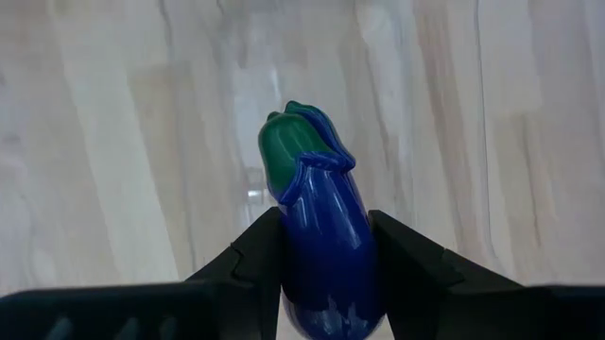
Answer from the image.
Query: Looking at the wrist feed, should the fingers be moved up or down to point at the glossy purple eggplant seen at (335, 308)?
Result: down
